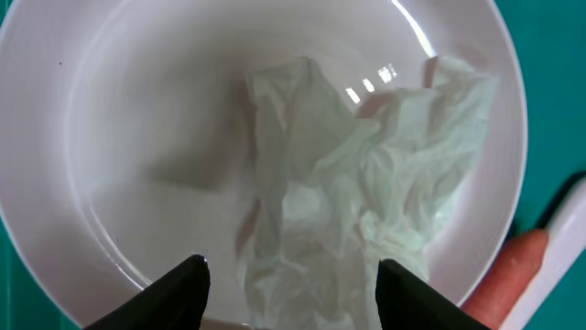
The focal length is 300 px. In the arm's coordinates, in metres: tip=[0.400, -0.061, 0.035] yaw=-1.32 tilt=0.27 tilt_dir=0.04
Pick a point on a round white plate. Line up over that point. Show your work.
Round white plate: at (137, 119)
Going straight down, the gripper lands at: (288, 241)
Error right in the picture: about -0.059 m
Error up in the picture: about 0.046 m
Picture right, in the arm's axes = (cos(yaw), sin(yaw)) = (cos(-1.32), sin(-1.32)) = (0.248, -0.969)
Picture up, in the arm's axes = (-sin(yaw), cos(yaw)) = (0.969, 0.248)
Move = error right * picture right + error up * picture up = -0.059 * (0.248, -0.969) + 0.046 * (0.969, 0.248) = (0.030, 0.069) m
Goal = tip + move = (0.400, -0.061) + (0.030, 0.069) = (0.430, 0.008) m
Length of the move = sqrt(0.030^2 + 0.069^2) = 0.075 m
Lined up before moving (within 0.02 m)? 0.075 >= 0.02, so no
